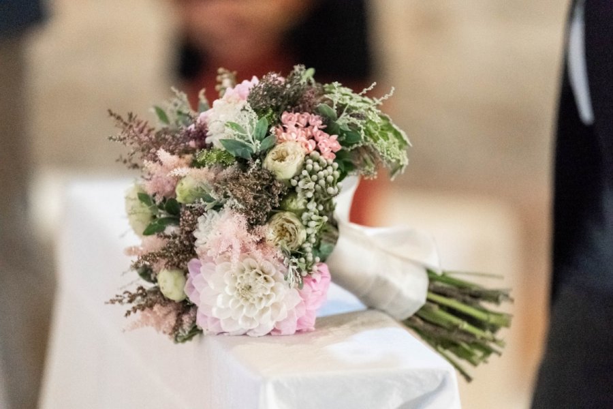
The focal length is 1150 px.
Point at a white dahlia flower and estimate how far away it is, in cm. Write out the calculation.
Location: (242, 296)
Edge pixels: (186, 285), (302, 308)
Span in pixels = sqrt((302 - 186)^2 + (308 - 285)^2) = 118 px
Actual span ≈ 9.6 cm
Distance from the camera = focal length * actual span / span in pixels = 1150 * 9.6 / 118 = 93.6 cm
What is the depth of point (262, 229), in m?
0.93
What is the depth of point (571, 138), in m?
1.34
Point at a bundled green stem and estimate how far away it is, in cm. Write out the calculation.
Location: (461, 320)
Edge pixels: (428, 287), (499, 354)
Span in pixels = sqrt((499 - 428)^2 + (354 - 287)^2) = 98 px
Actual span ≈ 9.8 cm
Distance from the camera = focal length * actual span / span in pixels = 1150 * 9.8 / 98 = 115.0 cm
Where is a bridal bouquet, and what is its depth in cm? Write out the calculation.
Location: (281, 219)
Edge pixels: (112, 137), (507, 317)
Span in pixels = sqrt((507 - 112)^2 + (317 - 137)^2) = 434 px
Actual span ≈ 36.4 cm
Distance from the camera = focal length * actual span / span in pixels = 1150 * 36.4 / 434 = 96.5 cm
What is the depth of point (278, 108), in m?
0.97
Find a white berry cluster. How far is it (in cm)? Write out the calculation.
Location: (317, 204)
Edge pixels: (303, 276), (318, 152)
Span in pixels = sqrt((318 - 303)^2 + (276 - 152)^2) = 125 px
Actual span ≈ 10.2 cm
Distance from the camera = focal length * actual span / span in pixels = 1150 * 10.2 / 125 = 93.8 cm
